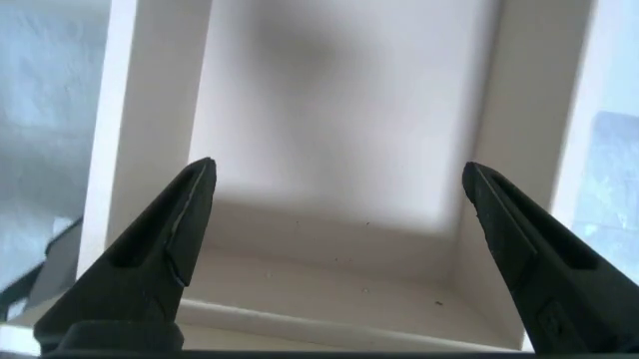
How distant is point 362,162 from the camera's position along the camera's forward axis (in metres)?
0.376

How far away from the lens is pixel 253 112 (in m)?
0.371

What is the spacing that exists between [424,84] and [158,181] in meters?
0.295

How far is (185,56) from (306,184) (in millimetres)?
183

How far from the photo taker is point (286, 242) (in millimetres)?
382

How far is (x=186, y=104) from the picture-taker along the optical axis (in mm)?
343

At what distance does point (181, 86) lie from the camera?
1.067 ft

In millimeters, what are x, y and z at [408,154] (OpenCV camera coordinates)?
(105, -31, 372)

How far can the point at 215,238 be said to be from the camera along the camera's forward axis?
38.0 centimetres

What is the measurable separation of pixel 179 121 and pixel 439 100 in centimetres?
28.1

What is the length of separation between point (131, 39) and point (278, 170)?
0.192 meters

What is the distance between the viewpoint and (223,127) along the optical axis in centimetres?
37.3

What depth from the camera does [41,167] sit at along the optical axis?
742 millimetres

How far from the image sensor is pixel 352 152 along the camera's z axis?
0.375 meters

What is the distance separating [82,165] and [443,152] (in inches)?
30.31

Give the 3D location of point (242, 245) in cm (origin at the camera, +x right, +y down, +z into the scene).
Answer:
(-8.7, 7.6, 38.4)

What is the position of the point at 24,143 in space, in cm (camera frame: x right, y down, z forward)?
(-66.4, -8.7, 73.9)

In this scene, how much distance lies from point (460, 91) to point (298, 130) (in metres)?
0.187
